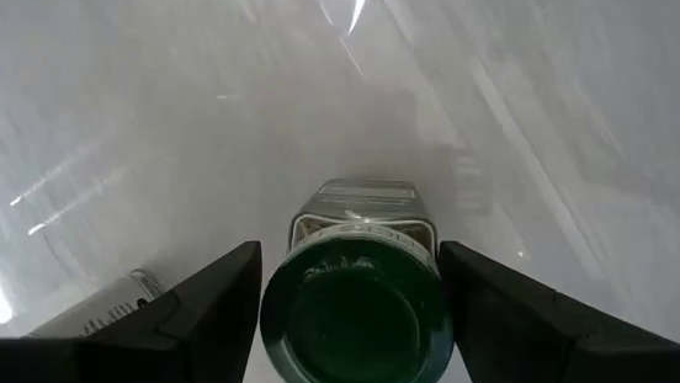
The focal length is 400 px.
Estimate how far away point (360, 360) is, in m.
0.09
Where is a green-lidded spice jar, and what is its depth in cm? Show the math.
Pixel: (355, 324)
Opposite edges: (264, 294), (445, 294)
Size in the image = 445 − 264 = 181 px
True size ≈ 4.0 cm
Distance = focal length × true size ÷ size in the image = 400 × 4.0 ÷ 181 = 8.8 cm
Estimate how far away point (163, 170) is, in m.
0.21
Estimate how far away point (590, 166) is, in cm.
17.5
